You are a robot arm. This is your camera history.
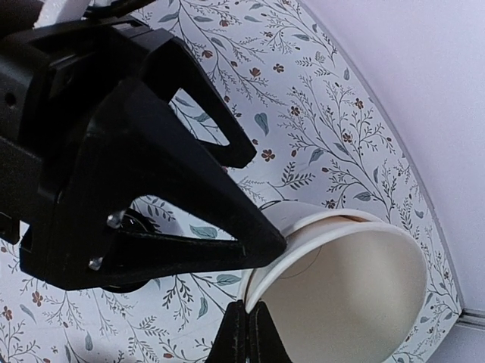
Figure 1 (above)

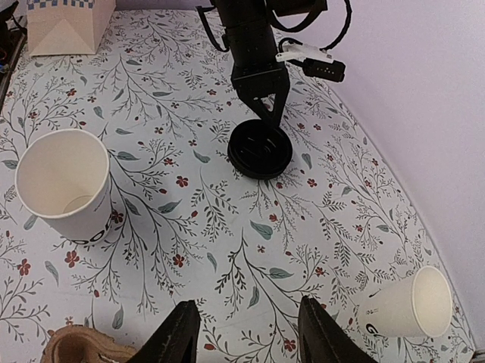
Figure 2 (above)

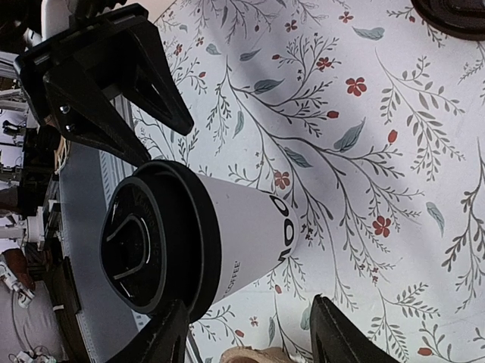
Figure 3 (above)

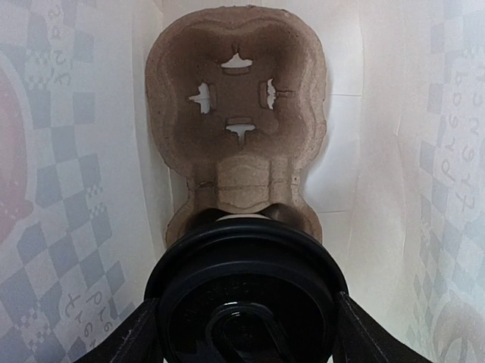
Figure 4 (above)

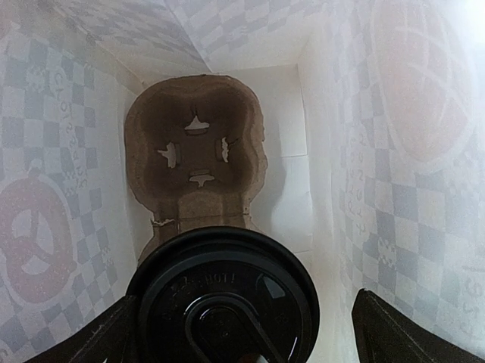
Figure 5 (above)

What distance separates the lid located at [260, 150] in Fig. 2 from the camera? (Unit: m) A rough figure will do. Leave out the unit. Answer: 0.37
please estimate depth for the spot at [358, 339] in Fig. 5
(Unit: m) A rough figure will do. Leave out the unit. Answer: 0.08
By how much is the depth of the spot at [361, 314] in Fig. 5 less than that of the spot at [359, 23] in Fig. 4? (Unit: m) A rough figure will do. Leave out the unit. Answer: 0.08
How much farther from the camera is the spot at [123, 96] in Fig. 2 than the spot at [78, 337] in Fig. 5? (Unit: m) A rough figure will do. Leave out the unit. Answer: 0.32
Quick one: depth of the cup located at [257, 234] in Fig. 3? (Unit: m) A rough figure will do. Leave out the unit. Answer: 0.14
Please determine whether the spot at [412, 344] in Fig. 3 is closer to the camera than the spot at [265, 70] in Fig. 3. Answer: yes
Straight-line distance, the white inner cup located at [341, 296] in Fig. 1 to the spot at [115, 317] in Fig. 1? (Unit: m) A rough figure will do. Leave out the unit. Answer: 0.25
